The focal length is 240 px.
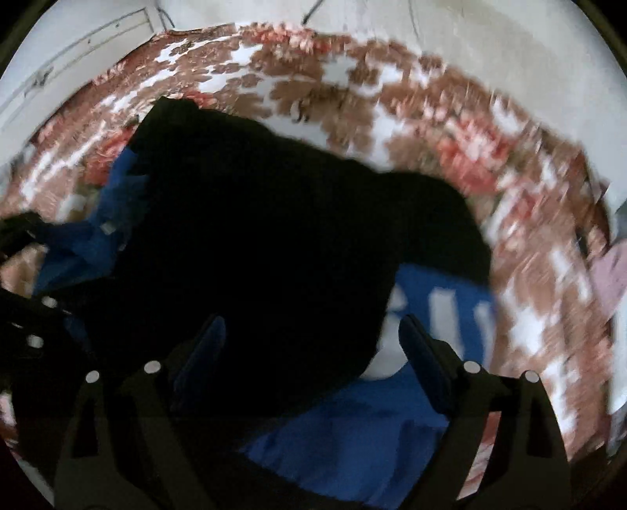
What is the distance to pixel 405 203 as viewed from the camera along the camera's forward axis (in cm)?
21.5

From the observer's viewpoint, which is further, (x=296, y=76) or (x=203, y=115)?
(x=296, y=76)

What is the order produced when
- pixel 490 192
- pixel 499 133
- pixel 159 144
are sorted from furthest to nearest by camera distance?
pixel 499 133
pixel 490 192
pixel 159 144

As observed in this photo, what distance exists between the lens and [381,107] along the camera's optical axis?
39.7 centimetres

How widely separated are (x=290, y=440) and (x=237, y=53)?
0.78m

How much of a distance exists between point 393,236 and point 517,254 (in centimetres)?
27.7

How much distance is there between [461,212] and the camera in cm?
24.2

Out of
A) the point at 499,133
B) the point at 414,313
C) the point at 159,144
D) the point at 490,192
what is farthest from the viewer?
the point at 499,133

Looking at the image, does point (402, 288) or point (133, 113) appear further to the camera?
point (133, 113)

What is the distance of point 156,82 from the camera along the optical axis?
402 mm

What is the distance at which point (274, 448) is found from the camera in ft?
0.46

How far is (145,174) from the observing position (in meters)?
0.22

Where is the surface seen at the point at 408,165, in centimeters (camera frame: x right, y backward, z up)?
(14.4, -32.9, 13.3)

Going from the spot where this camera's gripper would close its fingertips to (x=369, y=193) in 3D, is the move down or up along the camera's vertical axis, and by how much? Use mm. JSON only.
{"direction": "up", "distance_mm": 91}

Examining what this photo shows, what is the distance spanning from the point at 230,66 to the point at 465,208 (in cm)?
59.4

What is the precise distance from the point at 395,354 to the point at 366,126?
34.9cm

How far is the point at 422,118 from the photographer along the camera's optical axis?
393 millimetres

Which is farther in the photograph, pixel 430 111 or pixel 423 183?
pixel 430 111

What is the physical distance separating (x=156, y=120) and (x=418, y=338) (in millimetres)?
362

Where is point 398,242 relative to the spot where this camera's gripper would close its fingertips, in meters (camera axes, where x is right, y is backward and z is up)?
(0.071, -0.066, 0.046)

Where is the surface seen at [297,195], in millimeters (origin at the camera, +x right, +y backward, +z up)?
(-14, -204, 50)

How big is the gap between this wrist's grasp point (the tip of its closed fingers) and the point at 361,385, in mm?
87

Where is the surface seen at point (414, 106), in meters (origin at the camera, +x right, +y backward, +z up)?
(0.210, -0.403, 0.306)

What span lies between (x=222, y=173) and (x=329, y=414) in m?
0.23

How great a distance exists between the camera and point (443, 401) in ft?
0.21

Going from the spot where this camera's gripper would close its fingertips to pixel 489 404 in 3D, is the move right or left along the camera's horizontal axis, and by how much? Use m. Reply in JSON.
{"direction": "right", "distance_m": 0.054}

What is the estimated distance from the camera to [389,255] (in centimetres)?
18.7
